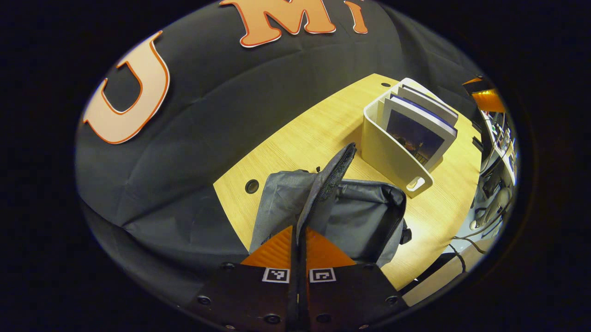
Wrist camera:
(1) Is the grey schoolbag at (364, 217) at less than 44 centimeters from the camera?
Solution: Yes
(2) what is distance of the white bookshelf at (392, 157) to the camera
Measure in cm. No need to be exact. Digits only.
Solution: 30
(3) depth from camera for the wooden table at (304, 139)
Measure in cm. No need to be exact. Digits only.
Solution: 54
(4) Estimate the camera's range to the point at (359, 107). Measure in cm. No need to be exact. Digits only.
Solution: 55
(5) Range to the point at (334, 248), in cm? No need to be exact. Digits only.
Solution: 10
(6) Which is closest to the camera between the point at (389, 218) and the point at (237, 166)?
Solution: point at (389, 218)
(7) So how far away from us is the point at (258, 168) in this picture, in cm? No need to be exact. Digits only.
Solution: 53
(8) Could you work out the distance between the white bookshelf at (392, 157) and the point at (359, 107), in cm? No need to be exact. Digits only.
Solution: 37
